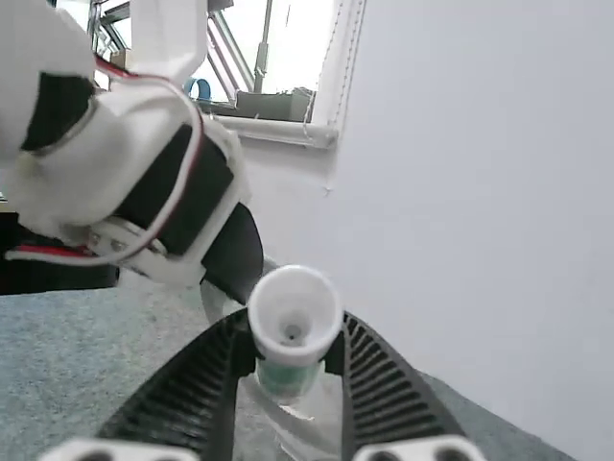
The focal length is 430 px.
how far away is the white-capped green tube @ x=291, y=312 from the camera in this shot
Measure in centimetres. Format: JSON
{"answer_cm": 11.7}

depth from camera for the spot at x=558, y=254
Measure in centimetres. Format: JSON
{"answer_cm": 42.2}

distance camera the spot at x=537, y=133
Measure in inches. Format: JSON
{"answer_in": 17.3}

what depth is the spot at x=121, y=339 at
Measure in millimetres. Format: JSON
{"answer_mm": 420}

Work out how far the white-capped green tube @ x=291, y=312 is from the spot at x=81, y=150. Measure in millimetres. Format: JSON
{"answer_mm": 67}

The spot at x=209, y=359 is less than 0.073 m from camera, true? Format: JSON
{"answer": false}

